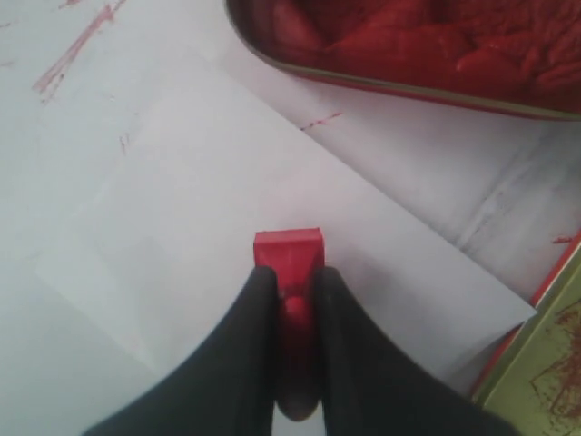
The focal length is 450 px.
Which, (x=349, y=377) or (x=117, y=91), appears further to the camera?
(x=117, y=91)

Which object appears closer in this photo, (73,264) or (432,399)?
(432,399)

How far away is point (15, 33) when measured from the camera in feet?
0.579

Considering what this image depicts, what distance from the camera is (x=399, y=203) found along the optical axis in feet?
0.550

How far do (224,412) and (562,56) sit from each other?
15.0 cm

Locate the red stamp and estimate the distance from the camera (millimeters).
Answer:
(289, 251), 116 millimeters

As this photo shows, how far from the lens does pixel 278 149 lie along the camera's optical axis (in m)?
0.170

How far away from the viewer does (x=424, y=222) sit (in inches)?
6.59

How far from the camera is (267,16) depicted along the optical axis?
149mm

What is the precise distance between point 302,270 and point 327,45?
7.7 centimetres

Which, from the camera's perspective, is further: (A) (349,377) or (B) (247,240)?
(B) (247,240)

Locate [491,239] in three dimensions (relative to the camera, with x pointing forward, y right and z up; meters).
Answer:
(0.165, 0.074, -0.015)

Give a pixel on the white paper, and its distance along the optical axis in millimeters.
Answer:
[218,227], 174 millimeters

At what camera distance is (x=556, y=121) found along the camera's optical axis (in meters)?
0.160

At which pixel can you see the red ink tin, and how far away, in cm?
(428, 46), 14.8 cm

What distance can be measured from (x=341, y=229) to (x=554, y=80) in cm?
8.6

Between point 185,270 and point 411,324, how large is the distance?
0.293 feet

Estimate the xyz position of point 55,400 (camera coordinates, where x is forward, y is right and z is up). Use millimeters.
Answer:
(185, -96, -83)

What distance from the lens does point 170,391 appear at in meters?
0.070

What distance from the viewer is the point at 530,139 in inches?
6.37
